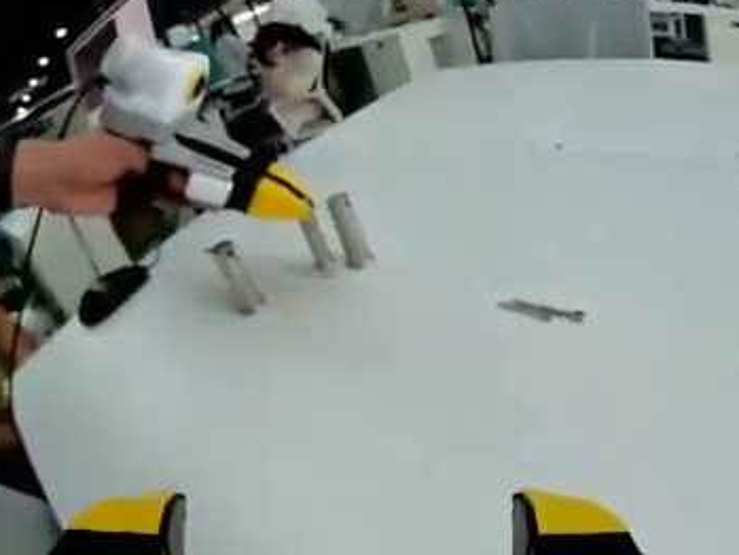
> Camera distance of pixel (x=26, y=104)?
373.1 cm
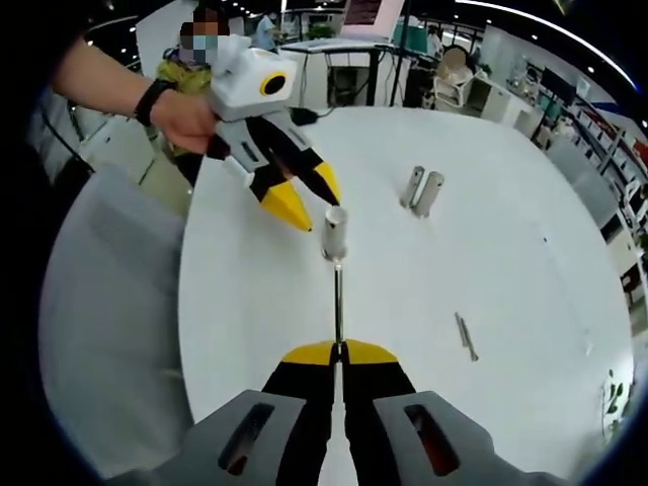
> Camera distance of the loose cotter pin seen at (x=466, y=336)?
18.4 cm
